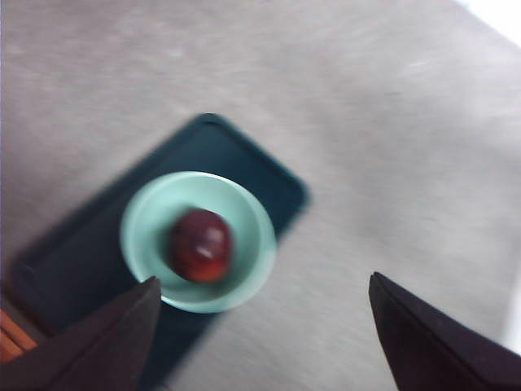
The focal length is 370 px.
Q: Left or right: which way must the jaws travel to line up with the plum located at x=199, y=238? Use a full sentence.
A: The lateral correction needed for the plum located at x=199, y=238 is to the left.
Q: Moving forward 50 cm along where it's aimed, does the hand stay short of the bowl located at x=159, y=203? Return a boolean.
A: false
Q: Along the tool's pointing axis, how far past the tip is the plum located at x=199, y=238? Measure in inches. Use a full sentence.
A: Moving straight along its axis, the tool tip reaches the level of the plum located at x=199, y=238 after 6.7 in.
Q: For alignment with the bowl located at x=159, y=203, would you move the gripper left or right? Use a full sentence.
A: The bowl located at x=159, y=203 is positioned to the gripper's left.
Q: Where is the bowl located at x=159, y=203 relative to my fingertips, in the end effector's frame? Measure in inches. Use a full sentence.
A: In the end effector's own frame, reaching the bowl located at x=159, y=203 takes a move of 3.9 in to the left, 2.1 in down and 8.2 in forward.
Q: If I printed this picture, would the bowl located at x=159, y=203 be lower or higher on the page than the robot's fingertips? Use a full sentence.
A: In the picture, the bowl located at x=159, y=203 appears higher than the robot's fingertips.
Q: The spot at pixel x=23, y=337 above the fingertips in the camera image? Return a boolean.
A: False.
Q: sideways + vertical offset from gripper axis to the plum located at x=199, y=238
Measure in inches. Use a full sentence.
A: The sideways and vertical offset from the gripper's axis to the plum located at x=199, y=238 is 2.2 in to the left and 2.8 in down.
